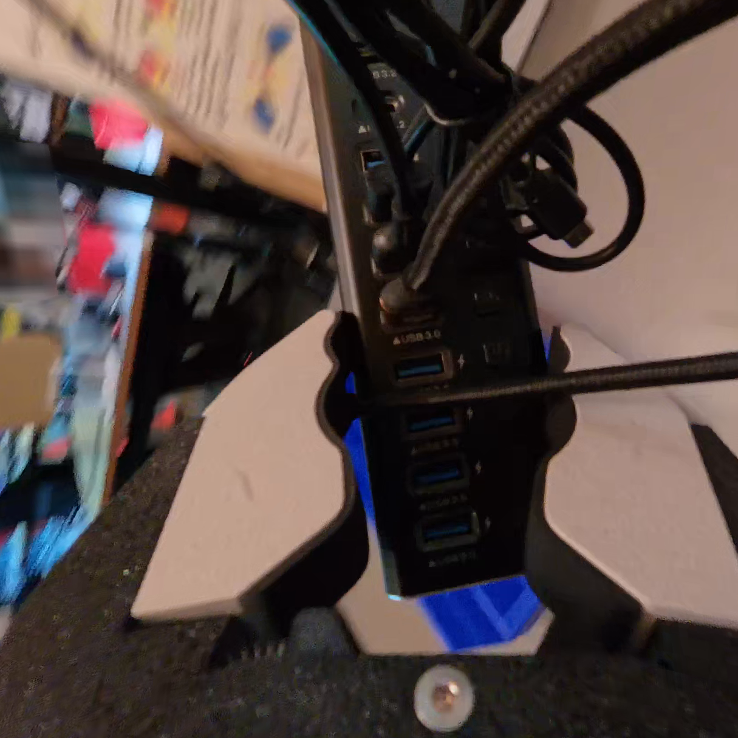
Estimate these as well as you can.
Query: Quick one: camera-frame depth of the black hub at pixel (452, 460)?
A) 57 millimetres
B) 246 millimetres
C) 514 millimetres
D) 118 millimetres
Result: D
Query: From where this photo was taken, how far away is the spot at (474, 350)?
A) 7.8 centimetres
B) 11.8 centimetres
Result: B
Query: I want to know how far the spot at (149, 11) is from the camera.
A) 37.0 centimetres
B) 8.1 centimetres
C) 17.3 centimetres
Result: A
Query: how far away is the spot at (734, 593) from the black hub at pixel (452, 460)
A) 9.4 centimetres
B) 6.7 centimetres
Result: B
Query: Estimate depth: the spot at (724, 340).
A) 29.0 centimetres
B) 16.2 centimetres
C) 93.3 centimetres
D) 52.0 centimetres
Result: A
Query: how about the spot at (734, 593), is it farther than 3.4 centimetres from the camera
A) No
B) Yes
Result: B
